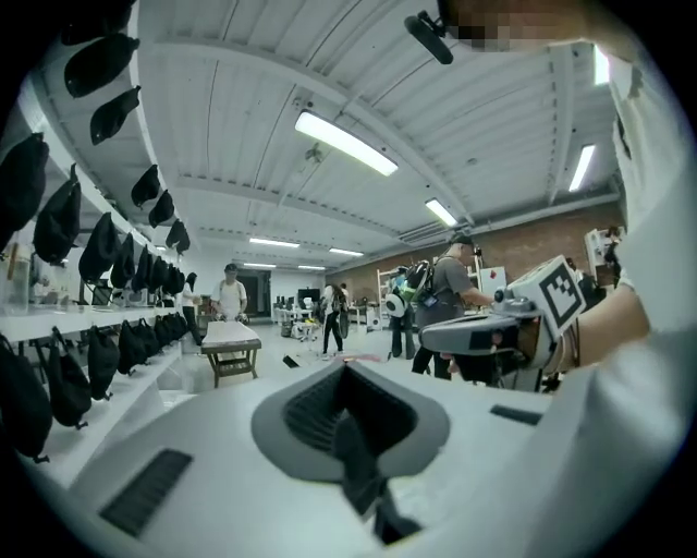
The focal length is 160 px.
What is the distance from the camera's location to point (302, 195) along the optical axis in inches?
105.72

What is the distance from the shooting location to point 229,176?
1.907m

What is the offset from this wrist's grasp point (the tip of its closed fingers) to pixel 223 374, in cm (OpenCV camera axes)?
(-138.0, 102.3, 130.7)

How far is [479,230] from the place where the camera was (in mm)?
3315

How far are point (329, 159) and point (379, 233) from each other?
7.961ft

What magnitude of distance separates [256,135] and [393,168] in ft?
5.375

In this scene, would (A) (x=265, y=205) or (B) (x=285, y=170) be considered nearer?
(B) (x=285, y=170)

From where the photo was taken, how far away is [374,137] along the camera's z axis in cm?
158.1

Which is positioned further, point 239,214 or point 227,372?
point 239,214

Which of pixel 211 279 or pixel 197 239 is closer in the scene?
pixel 197 239

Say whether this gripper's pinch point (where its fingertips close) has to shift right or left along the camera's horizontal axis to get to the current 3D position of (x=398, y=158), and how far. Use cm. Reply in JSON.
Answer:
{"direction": "right", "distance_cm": 69.1}

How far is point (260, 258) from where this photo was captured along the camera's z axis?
4.888m

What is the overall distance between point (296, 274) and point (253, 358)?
3847 millimetres

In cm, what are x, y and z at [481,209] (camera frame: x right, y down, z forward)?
(310.8, -157.3, 300.0)

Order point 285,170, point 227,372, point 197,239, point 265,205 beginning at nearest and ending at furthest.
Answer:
point 227,372 → point 285,170 → point 265,205 → point 197,239

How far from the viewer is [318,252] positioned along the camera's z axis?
488.9 centimetres

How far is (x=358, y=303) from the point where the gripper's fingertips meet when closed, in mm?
5136

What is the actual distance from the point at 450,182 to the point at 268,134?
277.9cm

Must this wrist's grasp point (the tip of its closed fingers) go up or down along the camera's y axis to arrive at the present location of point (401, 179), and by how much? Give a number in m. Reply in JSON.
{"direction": "up", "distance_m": 1.649}

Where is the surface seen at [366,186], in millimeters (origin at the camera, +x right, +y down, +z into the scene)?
(328, -1545, 2565)

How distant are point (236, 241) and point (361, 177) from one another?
3546 millimetres

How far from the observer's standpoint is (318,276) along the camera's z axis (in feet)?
17.845

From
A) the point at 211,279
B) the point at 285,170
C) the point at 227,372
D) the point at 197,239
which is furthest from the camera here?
the point at 211,279

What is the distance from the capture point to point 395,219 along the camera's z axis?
147.96 inches

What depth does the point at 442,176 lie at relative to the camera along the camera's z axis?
2140mm

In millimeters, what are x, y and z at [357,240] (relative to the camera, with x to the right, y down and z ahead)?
(324, -1144, 4904)

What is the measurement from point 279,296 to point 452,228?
5397mm
